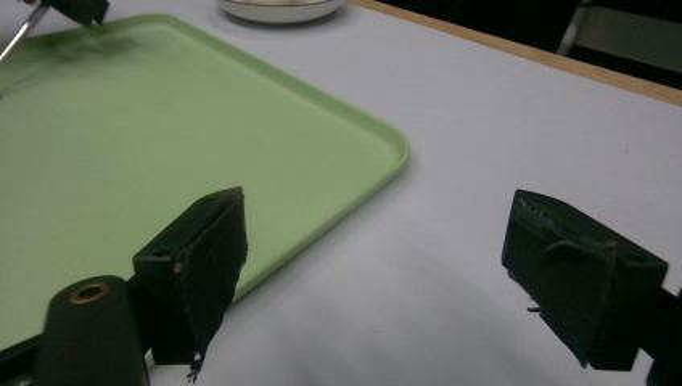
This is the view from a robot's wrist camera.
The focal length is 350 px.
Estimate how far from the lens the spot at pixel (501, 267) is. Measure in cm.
18.6 centimetres.

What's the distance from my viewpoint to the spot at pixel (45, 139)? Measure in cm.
25.1 centimetres.

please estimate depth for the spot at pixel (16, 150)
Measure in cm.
24.2 centimetres.

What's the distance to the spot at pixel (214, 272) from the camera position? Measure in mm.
77 millimetres.

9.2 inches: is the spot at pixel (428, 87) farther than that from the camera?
Yep.

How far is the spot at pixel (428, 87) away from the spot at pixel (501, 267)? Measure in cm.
19.3 centimetres.

